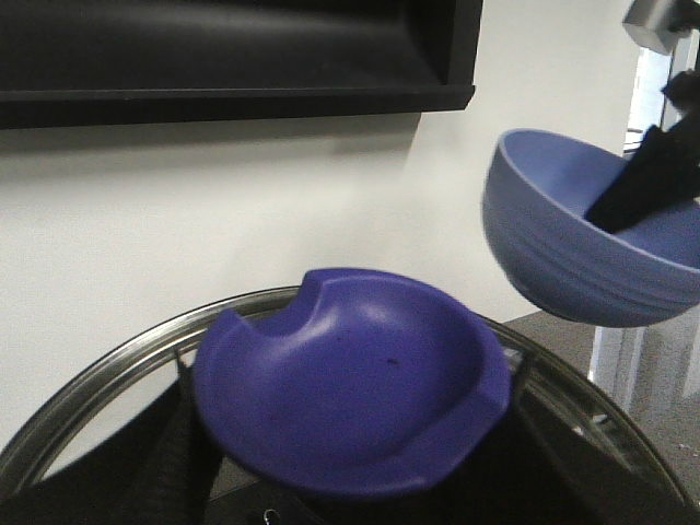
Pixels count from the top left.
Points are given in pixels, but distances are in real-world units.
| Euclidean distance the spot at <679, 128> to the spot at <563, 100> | 0.39 m |
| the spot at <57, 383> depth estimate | 0.45 m |
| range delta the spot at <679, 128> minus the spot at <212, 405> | 0.23 m |
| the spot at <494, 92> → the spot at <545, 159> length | 0.30 m |
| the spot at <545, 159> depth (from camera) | 0.35 m |
